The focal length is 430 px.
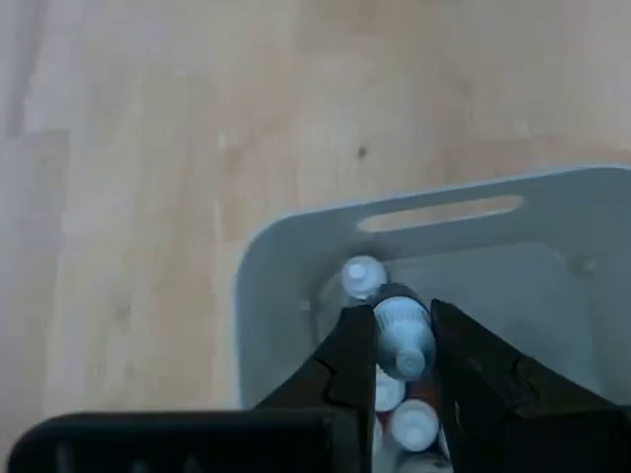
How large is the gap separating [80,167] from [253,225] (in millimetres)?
110

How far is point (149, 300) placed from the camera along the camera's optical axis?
22.4 centimetres

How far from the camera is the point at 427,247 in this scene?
18.8 cm

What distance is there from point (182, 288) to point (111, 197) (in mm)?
68

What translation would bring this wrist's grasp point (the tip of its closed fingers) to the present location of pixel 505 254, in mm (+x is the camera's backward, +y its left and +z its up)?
(-75, -64, 12)

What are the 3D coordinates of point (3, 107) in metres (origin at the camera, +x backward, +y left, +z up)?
(-0.275, 0.186, 0.078)

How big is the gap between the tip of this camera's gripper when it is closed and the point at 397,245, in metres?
0.081

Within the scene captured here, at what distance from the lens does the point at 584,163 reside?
0.606 feet

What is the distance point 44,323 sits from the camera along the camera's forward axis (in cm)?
23.7

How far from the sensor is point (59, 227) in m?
0.247

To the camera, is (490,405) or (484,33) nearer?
(490,405)

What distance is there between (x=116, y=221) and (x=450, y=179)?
0.176 m

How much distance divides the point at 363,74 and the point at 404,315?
0.534 feet

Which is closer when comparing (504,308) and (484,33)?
(504,308)

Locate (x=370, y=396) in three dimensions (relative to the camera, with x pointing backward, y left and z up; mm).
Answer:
(-65, -8, -25)

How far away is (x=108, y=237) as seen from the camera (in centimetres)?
23.8

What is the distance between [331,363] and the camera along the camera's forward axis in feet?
0.238

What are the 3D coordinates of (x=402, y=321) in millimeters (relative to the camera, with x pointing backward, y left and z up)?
(-93, -20, -19)

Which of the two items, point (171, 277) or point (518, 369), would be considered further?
point (171, 277)

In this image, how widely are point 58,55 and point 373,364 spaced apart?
0.290m

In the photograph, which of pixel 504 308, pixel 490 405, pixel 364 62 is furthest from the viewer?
pixel 364 62

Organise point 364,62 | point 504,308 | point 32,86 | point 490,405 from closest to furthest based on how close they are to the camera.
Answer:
1. point 490,405
2. point 504,308
3. point 364,62
4. point 32,86

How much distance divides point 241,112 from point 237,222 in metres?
0.061

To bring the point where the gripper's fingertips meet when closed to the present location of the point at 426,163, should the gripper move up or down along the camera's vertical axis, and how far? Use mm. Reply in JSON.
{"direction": "up", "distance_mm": 56}

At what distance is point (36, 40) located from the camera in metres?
0.280

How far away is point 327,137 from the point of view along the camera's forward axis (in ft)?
0.718

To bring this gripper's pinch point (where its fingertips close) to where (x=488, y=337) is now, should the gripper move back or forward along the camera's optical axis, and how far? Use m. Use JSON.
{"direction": "back", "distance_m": 0.027}
